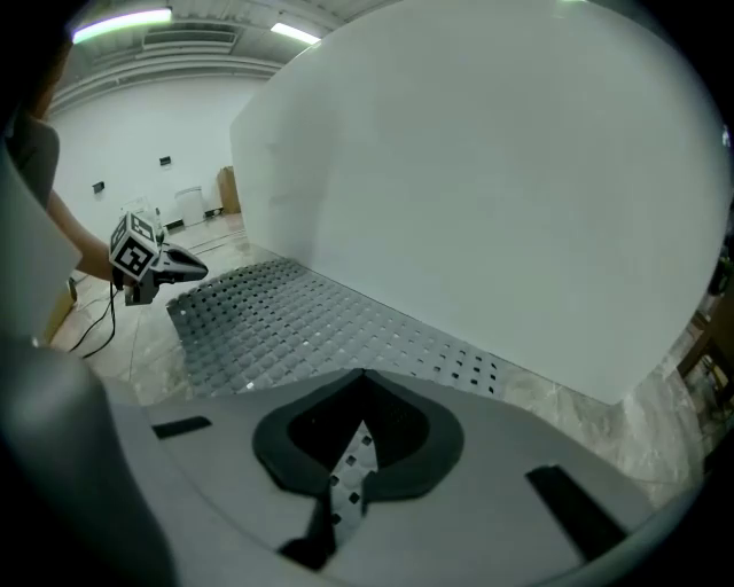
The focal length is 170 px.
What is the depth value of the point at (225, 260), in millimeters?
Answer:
Around 590 mm.
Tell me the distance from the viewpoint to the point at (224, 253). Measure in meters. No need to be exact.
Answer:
Roughly 0.66 m from the viewpoint.
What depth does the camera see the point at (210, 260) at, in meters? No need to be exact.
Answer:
Looks like 0.60 m.
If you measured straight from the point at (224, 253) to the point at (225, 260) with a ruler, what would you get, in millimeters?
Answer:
Looks like 112 mm.
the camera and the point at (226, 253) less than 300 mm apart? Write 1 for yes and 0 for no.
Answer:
0
